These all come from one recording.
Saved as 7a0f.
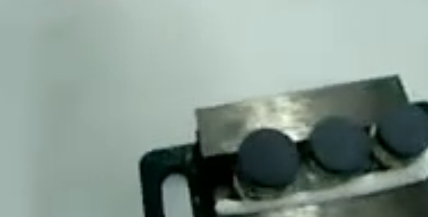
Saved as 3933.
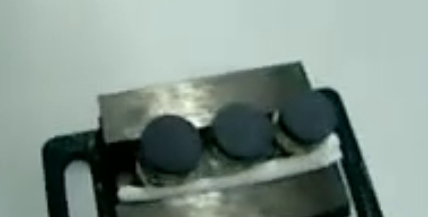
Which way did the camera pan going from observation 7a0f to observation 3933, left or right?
right
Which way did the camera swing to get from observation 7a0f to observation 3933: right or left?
right
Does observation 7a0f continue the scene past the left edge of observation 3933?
yes
